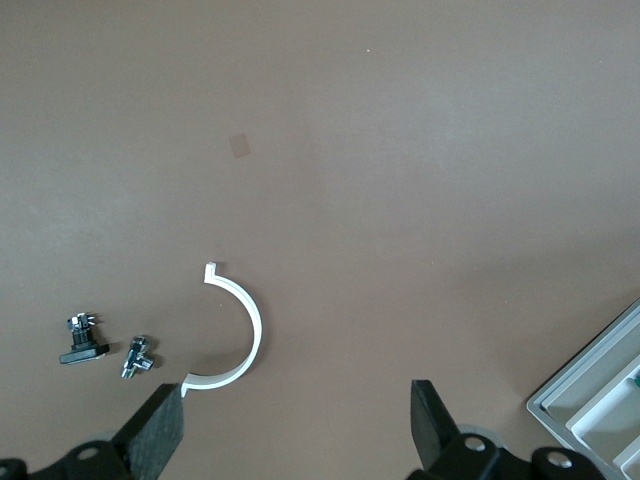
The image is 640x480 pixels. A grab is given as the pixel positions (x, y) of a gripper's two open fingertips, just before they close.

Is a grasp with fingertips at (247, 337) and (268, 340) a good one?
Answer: Yes

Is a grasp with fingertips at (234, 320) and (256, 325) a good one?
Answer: No

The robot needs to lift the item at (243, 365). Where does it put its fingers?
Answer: [[247, 333], [268, 338]]

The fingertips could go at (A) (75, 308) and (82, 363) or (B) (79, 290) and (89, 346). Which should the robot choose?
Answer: A

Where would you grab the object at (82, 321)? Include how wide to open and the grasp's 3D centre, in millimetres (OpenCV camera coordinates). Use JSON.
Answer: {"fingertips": [[67, 313], [94, 362]], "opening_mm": 79, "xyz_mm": [-340, 132, 541]}

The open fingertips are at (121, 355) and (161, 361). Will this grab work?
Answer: Yes

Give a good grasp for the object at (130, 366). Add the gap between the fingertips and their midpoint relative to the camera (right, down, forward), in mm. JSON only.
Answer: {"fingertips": [[120, 354], [162, 361]], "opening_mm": 61, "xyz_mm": [-258, 162, 548]}

